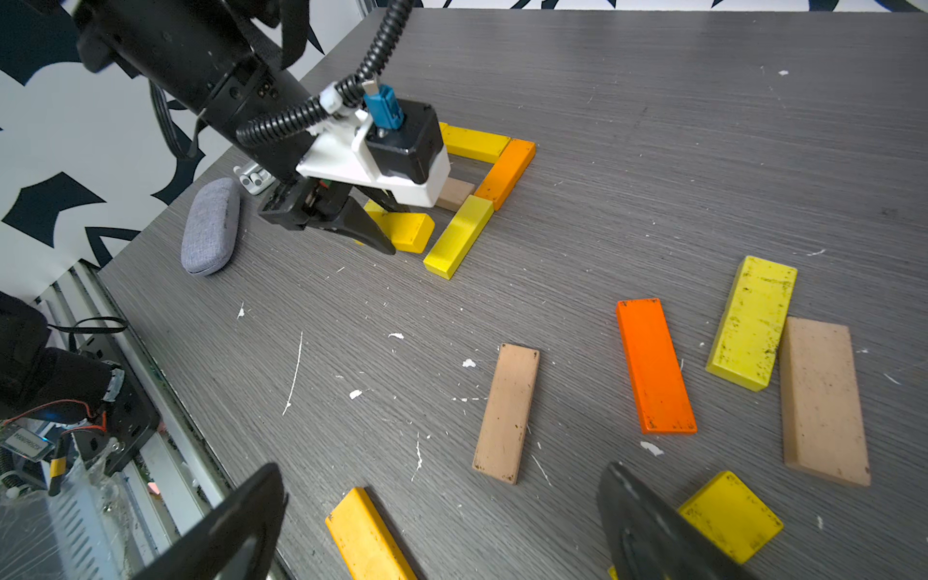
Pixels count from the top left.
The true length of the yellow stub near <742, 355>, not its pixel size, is 8.9 cm.
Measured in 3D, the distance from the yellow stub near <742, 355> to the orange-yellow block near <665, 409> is 6.1 cm.
